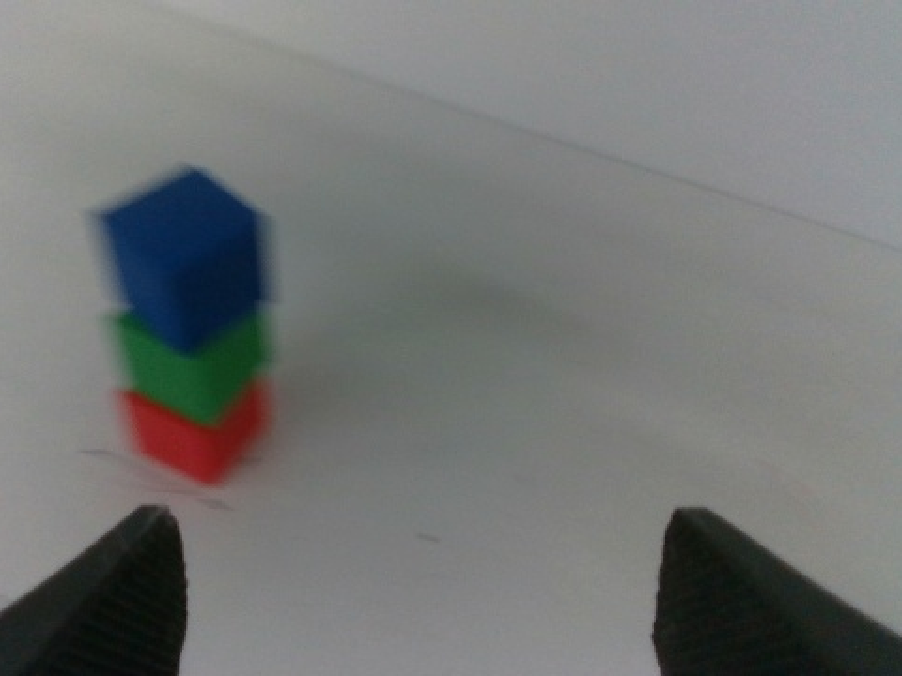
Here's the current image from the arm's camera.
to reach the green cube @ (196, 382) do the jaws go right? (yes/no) no
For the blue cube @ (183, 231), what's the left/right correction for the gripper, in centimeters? 8.6 centimeters to the left or so.
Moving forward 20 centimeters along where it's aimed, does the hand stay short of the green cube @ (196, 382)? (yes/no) yes
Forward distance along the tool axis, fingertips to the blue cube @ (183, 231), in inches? The blue cube @ (183, 231) is 9.2 inches ahead.
